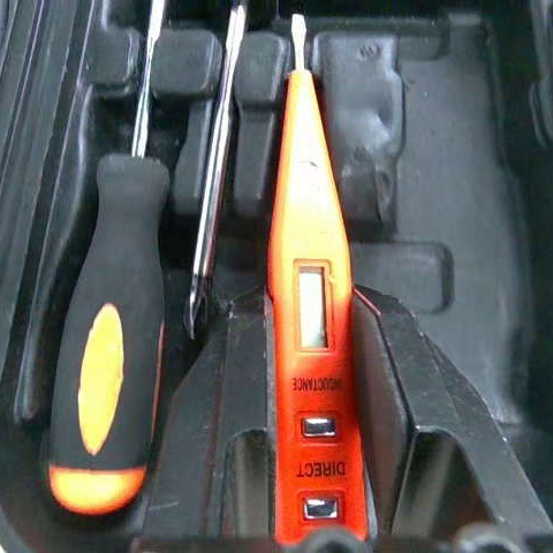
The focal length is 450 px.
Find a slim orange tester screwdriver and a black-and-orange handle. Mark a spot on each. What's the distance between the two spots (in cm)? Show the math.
Slim orange tester screwdriver: at (309, 311), depth: about 8.6 cm
Black-and-orange handle: at (111, 392), depth: about 9.3 cm
Gap across the image: about 4.4 cm
Depth gap = 9.3 - 8.6 = 0.7 cm
Distance = sqrt(gap across the image^2 + depth gap^2) = sqrt(4.4^2 + 0.7^2) = 4.5 cm
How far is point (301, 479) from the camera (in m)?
0.08
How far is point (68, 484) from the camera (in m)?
0.09
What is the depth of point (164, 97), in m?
0.11
